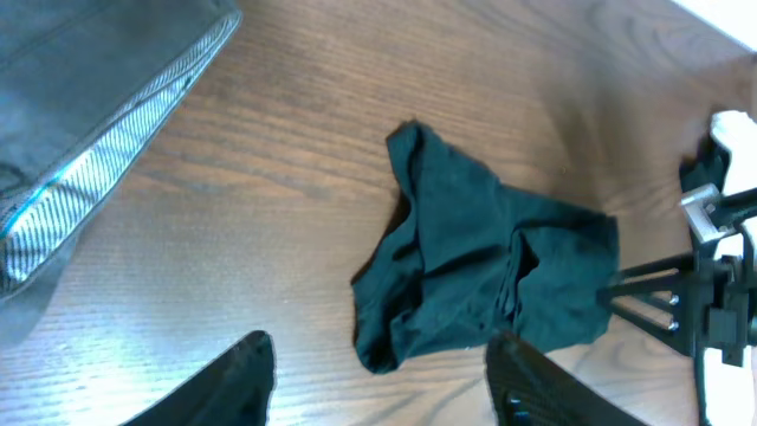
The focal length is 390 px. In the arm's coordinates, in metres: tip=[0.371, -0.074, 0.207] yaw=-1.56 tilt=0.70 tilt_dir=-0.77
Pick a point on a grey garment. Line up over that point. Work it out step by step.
Grey garment: at (107, 59)
Where the gripper would land: (228, 263)
Offset right in the picture ≈ -0.070 m
Offset up in the picture ≈ 0.108 m
Picture right, in the arm's axes = (cos(yaw), sin(yaw)) = (cos(-1.56), sin(-1.56)) = (0.011, -1.000)
Picture up, in the arm's axes = (-sin(yaw), cos(yaw)) = (1.000, 0.011)
Move = offset right * picture right + offset up * picture up = -0.070 * (0.011, -1.000) + 0.108 * (1.000, 0.011) = (0.107, 0.071) m
New position = tip + move = (0.371, -0.074) + (0.107, 0.071) = (0.478, -0.003) m
Length of the move = sqrt(0.107^2 + 0.071^2) = 0.128 m
Lined up to begin with (within 0.02 m)? 0.128 >= 0.02, so no
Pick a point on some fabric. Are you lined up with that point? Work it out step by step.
Fabric: at (495, 262)
Where the gripper would land: (228, 263)
Offset right in the picture ≈ 0.230 m
Offset up in the picture ≈ -0.005 m
Picture right, in the arm's axes = (cos(yaw), sin(yaw)) = (cos(-1.56), sin(-1.56)) = (0.011, -1.000)
Picture up, in the arm's axes = (-sin(yaw), cos(yaw)) = (1.000, 0.011)
Move = offset right * picture right + offset up * picture up = 0.230 * (0.011, -1.000) + (-0.005) * (1.000, 0.011) = (-0.002, -0.230) m
New position = tip + move = (0.371, -0.074) + (-0.002, -0.230) = (0.369, -0.304) m
Length of the move = sqrt((-0.002)^2 + (-0.230)^2) = 0.230 m
Lined up (within 0.02 m)? 0.230 >= 0.02, so no
